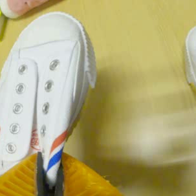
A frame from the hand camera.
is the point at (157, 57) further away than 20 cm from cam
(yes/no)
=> yes
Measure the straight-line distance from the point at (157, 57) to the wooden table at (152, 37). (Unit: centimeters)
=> 4.5
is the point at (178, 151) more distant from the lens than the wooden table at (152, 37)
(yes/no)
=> no
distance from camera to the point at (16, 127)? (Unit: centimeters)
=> 14.4
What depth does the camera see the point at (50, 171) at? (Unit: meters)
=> 0.124
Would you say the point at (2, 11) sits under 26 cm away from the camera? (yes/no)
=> no
